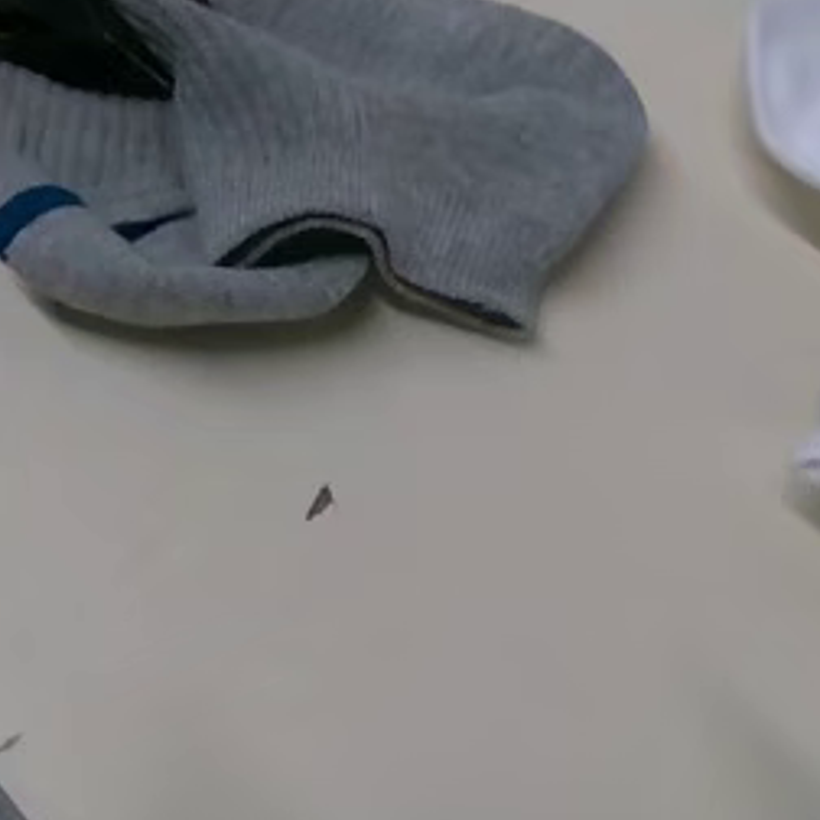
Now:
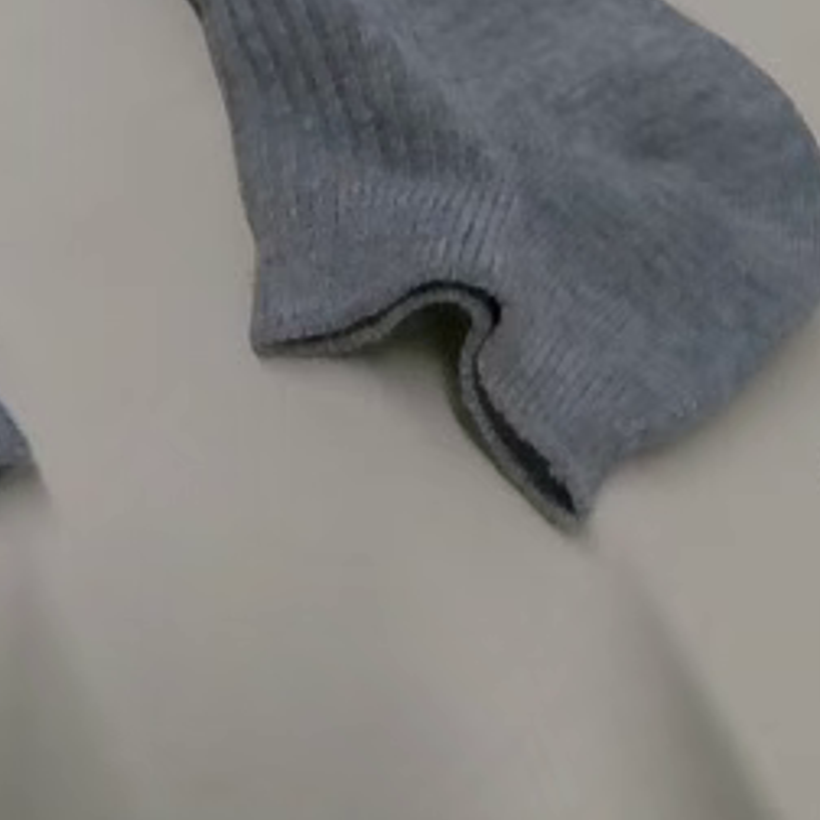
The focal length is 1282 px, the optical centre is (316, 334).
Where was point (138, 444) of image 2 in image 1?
out of view
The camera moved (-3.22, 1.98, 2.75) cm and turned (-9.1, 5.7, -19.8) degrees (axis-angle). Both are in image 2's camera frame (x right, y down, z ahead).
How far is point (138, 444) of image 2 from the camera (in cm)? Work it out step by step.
Same point in image 1: out of view, so can't triangulate
Depth by eye ~ 15.2 cm
